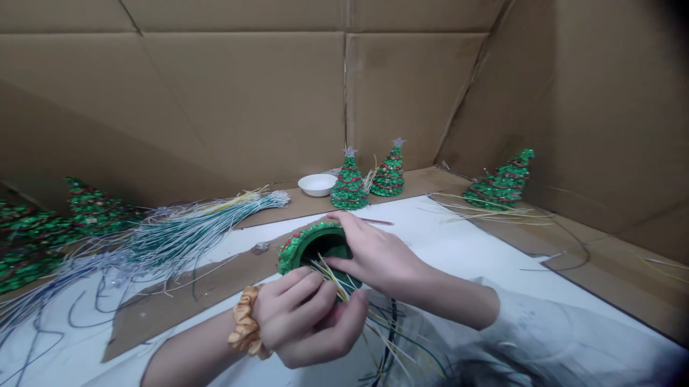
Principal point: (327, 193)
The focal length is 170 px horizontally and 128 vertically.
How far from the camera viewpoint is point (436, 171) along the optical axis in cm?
60.0

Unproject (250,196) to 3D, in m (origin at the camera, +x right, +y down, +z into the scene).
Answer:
(-0.214, 0.013, 0.476)

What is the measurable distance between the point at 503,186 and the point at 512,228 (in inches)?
4.58

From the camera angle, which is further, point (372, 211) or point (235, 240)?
point (372, 211)

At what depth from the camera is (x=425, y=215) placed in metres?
0.402

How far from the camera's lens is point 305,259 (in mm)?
212

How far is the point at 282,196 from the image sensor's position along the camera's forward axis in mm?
455

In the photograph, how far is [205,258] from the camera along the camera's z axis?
0.329 meters

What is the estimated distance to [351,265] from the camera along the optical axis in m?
0.176

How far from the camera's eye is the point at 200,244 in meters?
0.358

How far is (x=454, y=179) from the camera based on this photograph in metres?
0.543

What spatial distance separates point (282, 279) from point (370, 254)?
3.20 inches

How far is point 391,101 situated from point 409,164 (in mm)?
279

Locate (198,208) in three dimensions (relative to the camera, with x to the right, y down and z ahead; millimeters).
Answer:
(-355, 57, 471)

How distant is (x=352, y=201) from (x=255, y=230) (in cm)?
24.5

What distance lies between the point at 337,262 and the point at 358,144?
434 mm

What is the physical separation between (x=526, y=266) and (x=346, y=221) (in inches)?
13.21

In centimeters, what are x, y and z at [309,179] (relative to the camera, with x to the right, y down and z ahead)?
(-5.2, -5.2, 51.1)

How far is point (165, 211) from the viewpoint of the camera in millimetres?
478
